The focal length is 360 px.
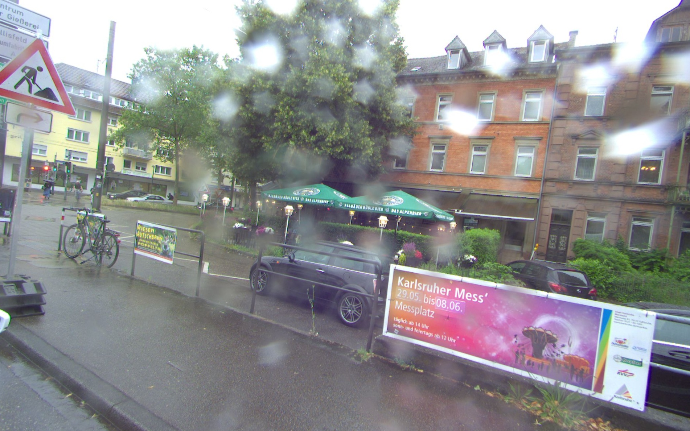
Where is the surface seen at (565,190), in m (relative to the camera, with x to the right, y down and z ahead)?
(13.23, -1.45, 21.55)

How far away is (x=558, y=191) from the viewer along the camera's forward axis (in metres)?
21.7

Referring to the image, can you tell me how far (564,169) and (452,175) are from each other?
6.65m

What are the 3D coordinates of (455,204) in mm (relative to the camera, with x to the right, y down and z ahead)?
(6973, -654, 22567)

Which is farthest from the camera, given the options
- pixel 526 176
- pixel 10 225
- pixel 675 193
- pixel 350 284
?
pixel 526 176

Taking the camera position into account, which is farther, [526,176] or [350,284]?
[526,176]

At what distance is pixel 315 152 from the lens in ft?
59.6

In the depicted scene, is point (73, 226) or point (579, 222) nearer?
point (73, 226)

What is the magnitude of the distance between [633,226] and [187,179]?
57.2 m

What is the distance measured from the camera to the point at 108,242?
7072 mm

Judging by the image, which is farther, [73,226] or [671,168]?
[671,168]

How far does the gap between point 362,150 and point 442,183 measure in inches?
321

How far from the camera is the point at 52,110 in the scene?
163 inches

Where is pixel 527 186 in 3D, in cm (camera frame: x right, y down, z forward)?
(1155, -174, 2264)

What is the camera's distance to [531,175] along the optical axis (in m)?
22.7

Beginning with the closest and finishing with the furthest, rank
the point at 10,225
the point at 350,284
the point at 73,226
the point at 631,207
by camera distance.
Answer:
the point at 350,284 < the point at 73,226 < the point at 10,225 < the point at 631,207

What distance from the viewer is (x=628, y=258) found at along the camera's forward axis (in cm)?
1794

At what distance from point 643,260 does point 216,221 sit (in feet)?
73.2

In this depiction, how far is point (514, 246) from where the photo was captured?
23503mm

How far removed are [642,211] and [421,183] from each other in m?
12.7

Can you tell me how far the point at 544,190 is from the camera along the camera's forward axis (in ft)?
72.6

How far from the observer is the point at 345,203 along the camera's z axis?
14.4 m

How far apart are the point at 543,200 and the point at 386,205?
44.4 feet
